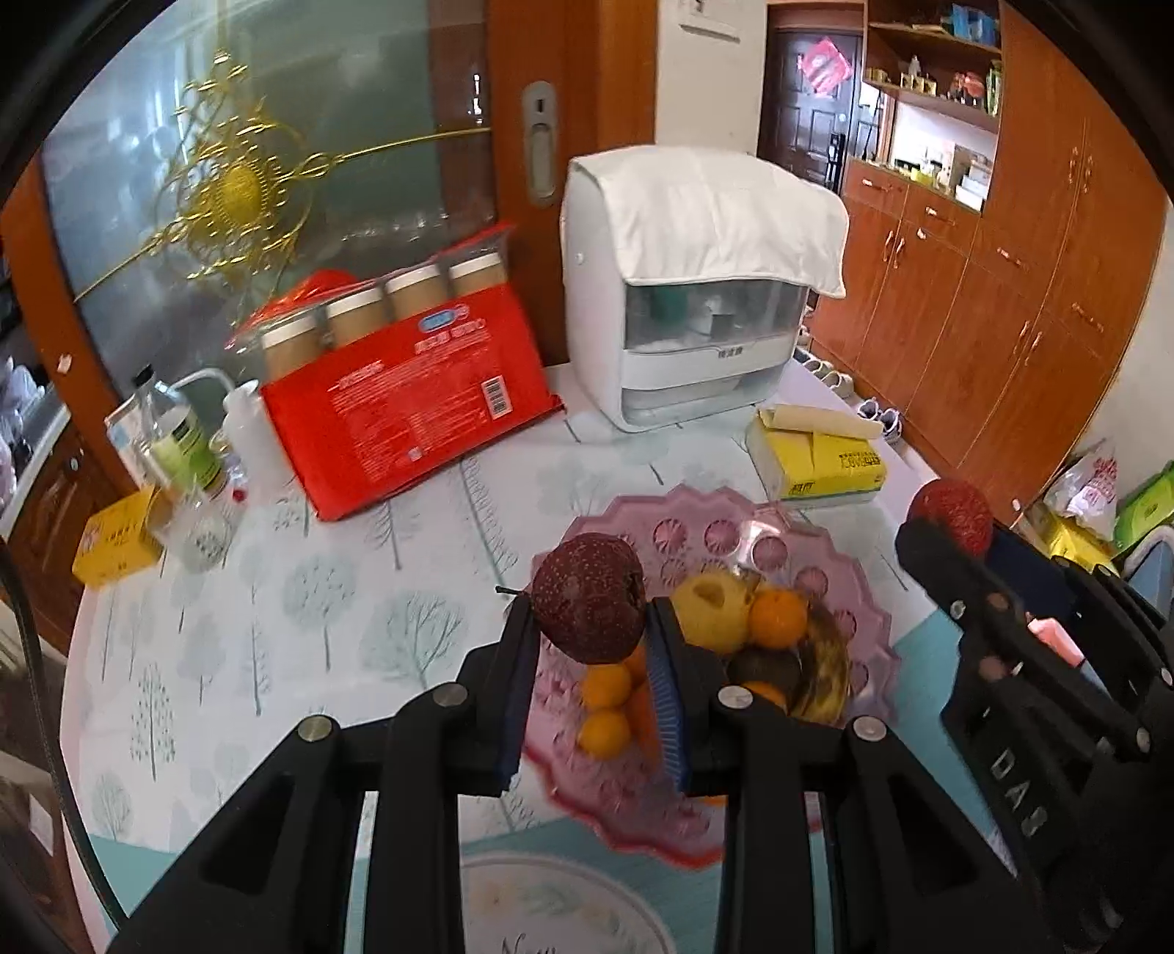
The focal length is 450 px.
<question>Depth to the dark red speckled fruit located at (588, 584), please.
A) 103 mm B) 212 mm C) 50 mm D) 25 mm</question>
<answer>A)</answer>
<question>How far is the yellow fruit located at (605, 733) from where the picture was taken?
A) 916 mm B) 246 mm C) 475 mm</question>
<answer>B)</answer>
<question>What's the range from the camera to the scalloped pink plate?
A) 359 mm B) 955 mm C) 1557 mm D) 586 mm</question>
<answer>A)</answer>
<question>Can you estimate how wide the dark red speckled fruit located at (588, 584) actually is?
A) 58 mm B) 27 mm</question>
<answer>B)</answer>
